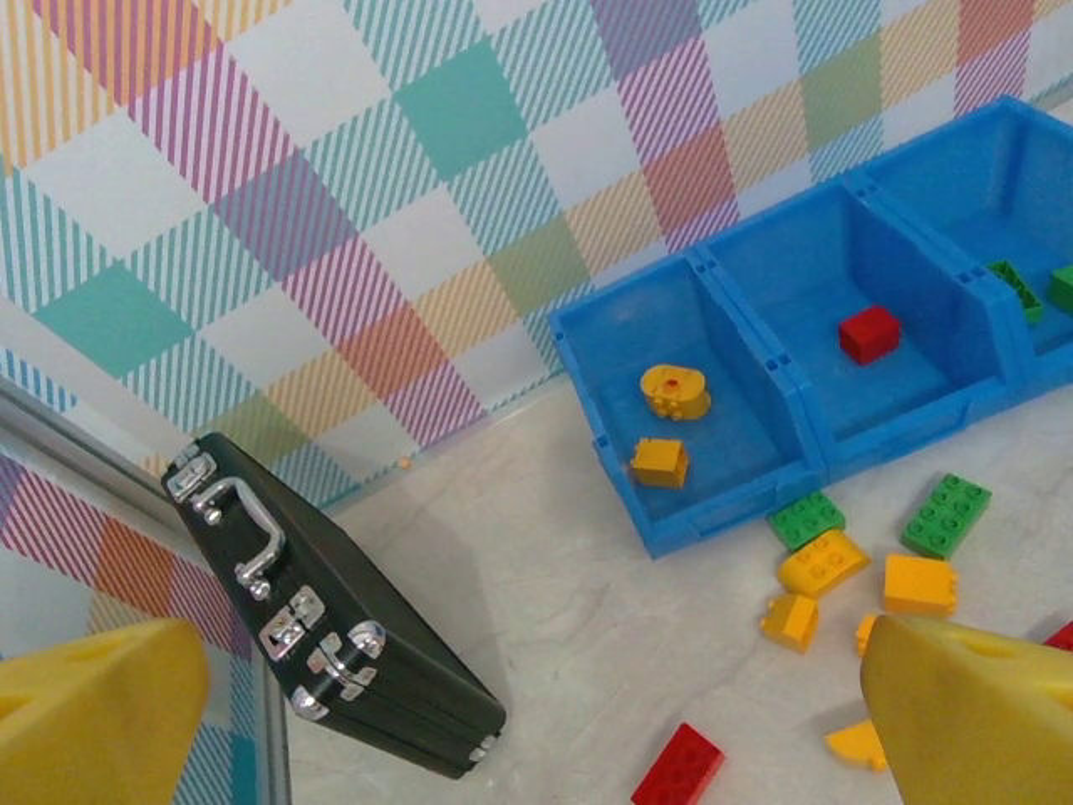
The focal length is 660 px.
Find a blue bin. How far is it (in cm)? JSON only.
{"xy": [755, 460], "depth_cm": 58.5}
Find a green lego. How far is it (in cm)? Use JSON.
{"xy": [956, 503], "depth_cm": 47.9}
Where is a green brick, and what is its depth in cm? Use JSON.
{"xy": [1060, 292], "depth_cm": 54.7}
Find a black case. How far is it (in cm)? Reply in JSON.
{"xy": [359, 663], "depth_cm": 37.2}
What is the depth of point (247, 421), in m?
0.68
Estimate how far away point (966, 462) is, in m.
0.52
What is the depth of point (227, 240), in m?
0.56
